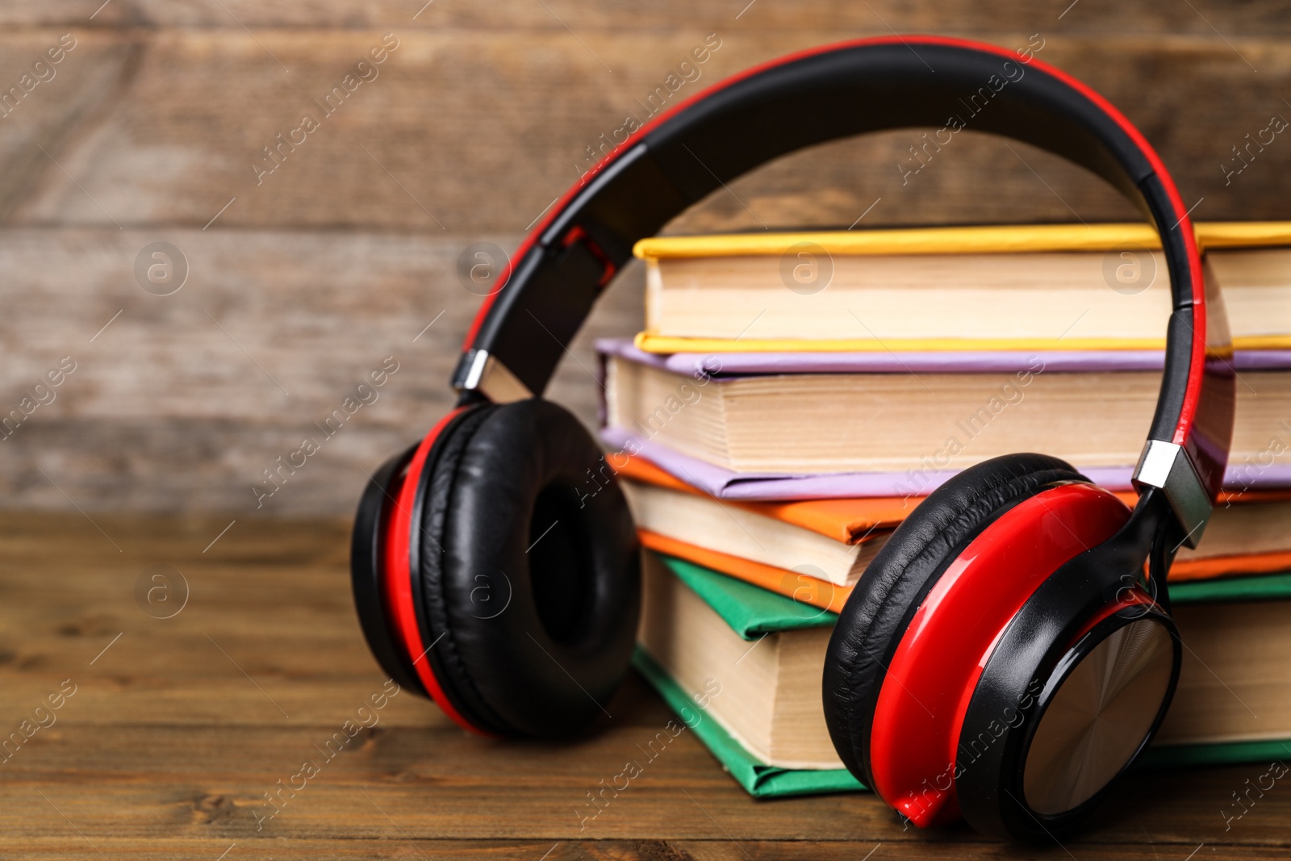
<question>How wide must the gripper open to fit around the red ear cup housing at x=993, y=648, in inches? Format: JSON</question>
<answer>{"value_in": 2.6}</answer>
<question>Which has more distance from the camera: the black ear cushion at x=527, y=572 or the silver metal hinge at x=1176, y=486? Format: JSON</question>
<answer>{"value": "black ear cushion"}</answer>
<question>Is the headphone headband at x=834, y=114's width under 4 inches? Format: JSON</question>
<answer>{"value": false}</answer>
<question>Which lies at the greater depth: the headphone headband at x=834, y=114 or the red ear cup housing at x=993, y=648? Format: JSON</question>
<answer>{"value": "headphone headband"}</answer>
